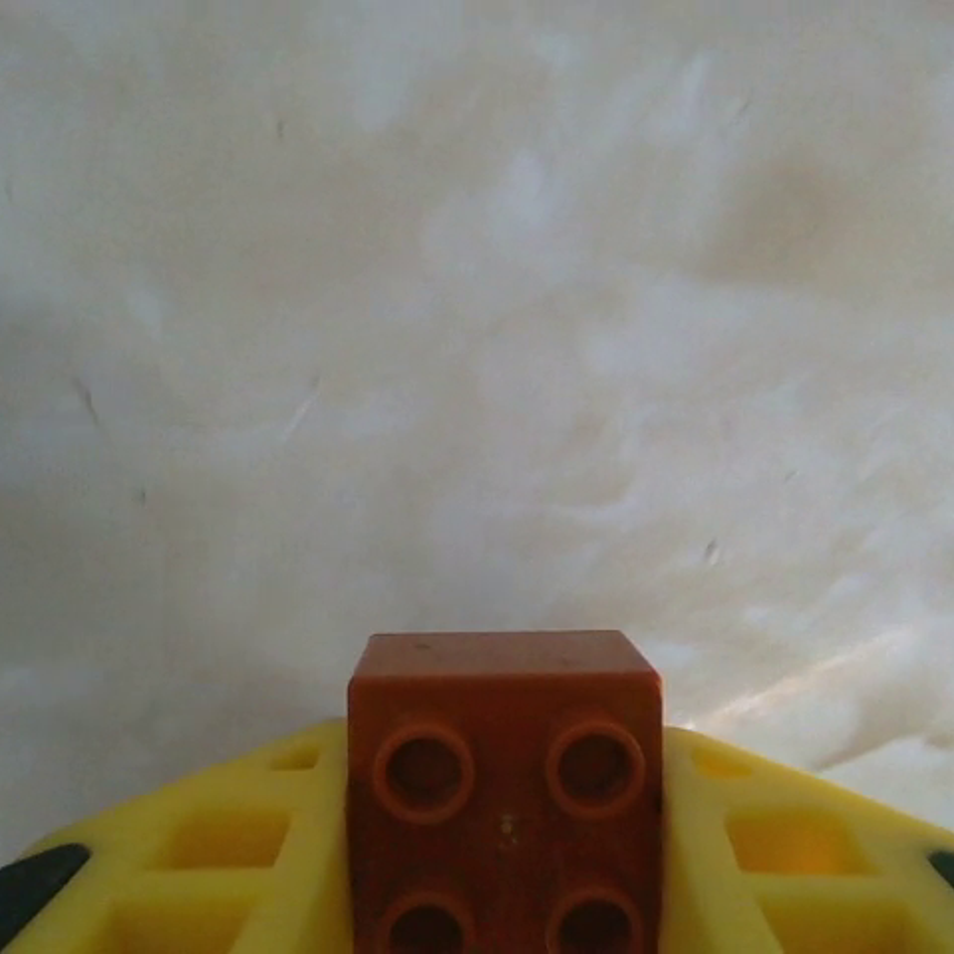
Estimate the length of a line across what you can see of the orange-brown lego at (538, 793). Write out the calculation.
True span ≈ 3.1 cm
Edge pixels: (348, 793), (660, 793)
Span in the image = 660 - 348 = 312 px
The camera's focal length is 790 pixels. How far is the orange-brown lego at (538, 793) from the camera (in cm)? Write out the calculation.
Depth = focal length · true span / span in the image = 790 · 3.1 / 312 = 7.8 cm
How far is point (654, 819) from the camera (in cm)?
6.9
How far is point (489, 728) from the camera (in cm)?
7.7
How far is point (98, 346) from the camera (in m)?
0.106
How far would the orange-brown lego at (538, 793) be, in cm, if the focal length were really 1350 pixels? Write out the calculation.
Depth = focal length · true span / span in the image = 1350 · 3.1 / 312 = 13.4 cm
